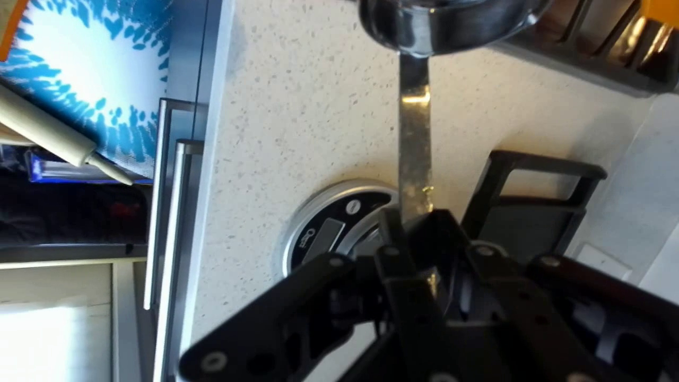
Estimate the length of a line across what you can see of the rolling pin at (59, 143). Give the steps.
Actual span ≈ 6.2 cm
Edge pixels: (54, 153), (70, 127)
Span in pixels = √((70 − 54)² + (153 − 127)²) = 31 px
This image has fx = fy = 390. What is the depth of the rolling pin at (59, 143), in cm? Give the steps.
Depth = focal length × actual span / span in pixels = 390 × 6.2 / 31 = 78.0 cm
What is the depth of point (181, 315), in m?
0.419
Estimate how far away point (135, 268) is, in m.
0.998
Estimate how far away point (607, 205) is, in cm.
66.1
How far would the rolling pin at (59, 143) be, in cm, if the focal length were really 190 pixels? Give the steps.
Depth = focal length × actual span / span in pixels = 190 × 6.2 / 31 = 38.0 cm
